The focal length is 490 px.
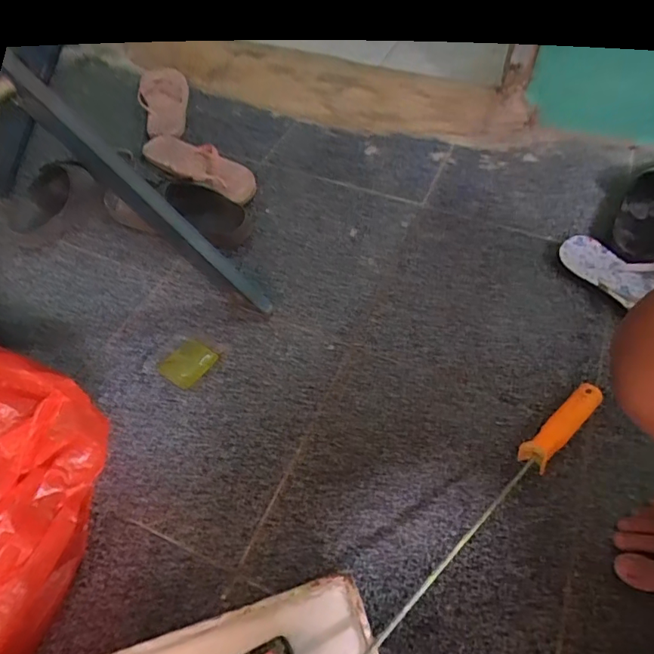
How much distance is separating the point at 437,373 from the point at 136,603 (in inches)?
16.36

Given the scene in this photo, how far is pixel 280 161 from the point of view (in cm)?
89.8

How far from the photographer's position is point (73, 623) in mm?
471

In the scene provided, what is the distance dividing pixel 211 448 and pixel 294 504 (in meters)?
0.119

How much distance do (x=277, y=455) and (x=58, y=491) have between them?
22.2 cm

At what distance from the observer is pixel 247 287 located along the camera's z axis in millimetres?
672

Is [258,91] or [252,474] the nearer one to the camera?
[252,474]

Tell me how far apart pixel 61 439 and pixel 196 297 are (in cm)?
31.5

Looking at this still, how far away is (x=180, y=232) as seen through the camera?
62.7cm

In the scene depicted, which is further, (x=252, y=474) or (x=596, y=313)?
(x=596, y=313)

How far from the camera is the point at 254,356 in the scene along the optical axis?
0.647 meters

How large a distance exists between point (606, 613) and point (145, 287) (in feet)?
2.225

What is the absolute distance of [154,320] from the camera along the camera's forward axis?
27.05 inches

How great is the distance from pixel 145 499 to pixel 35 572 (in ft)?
0.459

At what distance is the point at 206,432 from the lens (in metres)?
0.587

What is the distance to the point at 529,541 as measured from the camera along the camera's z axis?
507mm

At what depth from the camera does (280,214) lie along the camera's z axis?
2.642 feet

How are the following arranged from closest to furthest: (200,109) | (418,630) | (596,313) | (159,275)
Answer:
(418,630)
(596,313)
(159,275)
(200,109)

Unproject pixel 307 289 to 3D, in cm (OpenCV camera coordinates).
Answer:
(-2.8, -5.4, 71.7)

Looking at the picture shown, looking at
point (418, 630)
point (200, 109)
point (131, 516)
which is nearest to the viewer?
point (418, 630)

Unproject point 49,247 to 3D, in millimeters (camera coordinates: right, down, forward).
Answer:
(-440, -126, 780)

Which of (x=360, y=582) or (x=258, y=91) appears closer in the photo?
(x=360, y=582)

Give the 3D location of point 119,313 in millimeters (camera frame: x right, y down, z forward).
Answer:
(-294, -19, 699)
